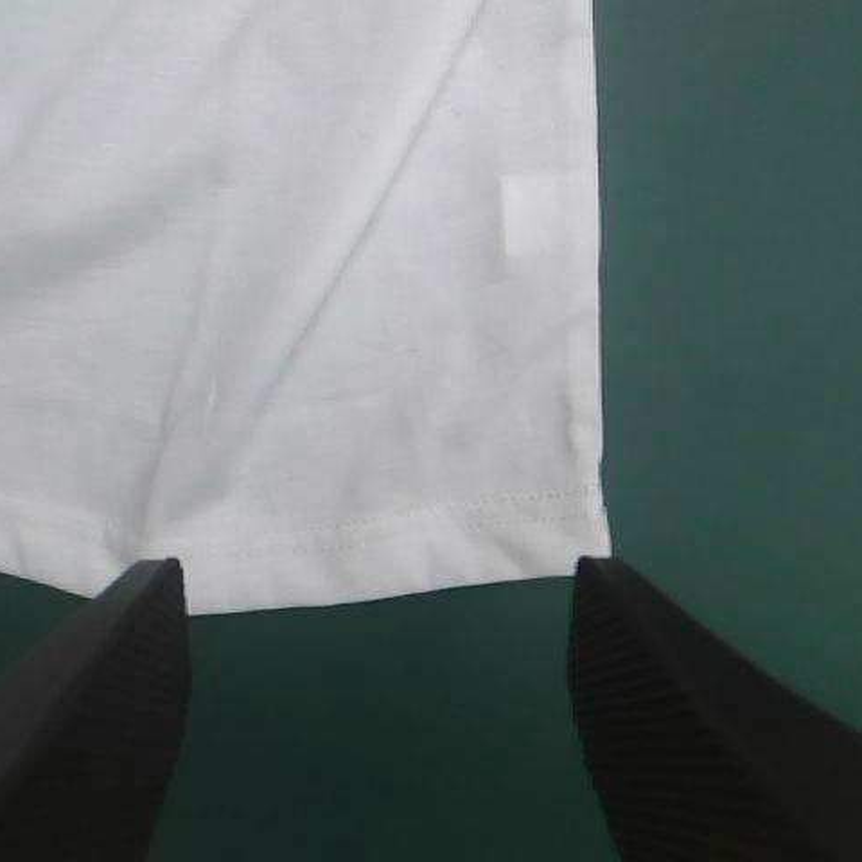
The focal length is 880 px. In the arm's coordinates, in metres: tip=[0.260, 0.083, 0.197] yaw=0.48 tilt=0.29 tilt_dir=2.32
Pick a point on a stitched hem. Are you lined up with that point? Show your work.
Stitched hem: pixel (383, 521)
Spot straight below the gripper: (401, 476)
Error right in the image ≈ -0.004 m
Error up in the image ≈ -0.012 m
Image right, in the arm's axes = (cos(yaw), sin(yaw)) = (cos(0.48), sin(0.48)) = (0.887, 0.462)
Image up, in the arm's axes = (-sin(yaw), cos(yaw)) = (-0.462, 0.887)
Move = error right * image right + error up * image up = -0.004 * (0.887, 0.462) + (-0.012) * (-0.462, 0.887) = (0.002, -0.012) m
Goal = tip + move = (0.260, 0.083) + (0.002, -0.012) = (0.262, 0.071) m
Distance to move = sqrt(0.002^2 + (-0.012)^2) = 0.012 m
Lined up (within 0.02 m)? 0.012 < 0.02, so yes
